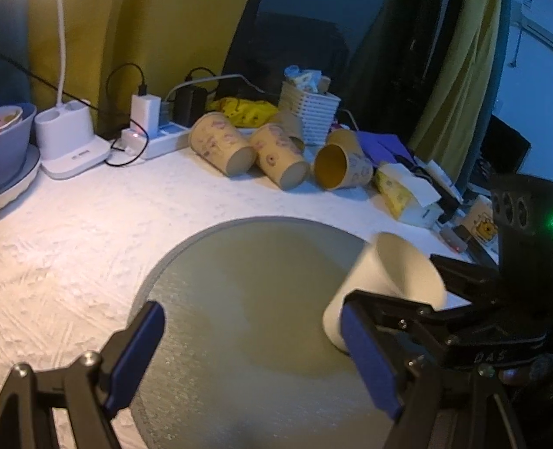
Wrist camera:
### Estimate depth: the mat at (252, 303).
210mm

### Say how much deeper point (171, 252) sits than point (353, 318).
125mm

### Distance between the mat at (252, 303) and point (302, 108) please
405mm

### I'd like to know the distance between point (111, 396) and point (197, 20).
463mm

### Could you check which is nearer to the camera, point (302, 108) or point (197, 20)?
point (197, 20)

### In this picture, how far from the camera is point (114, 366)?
62mm

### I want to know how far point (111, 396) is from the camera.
54mm

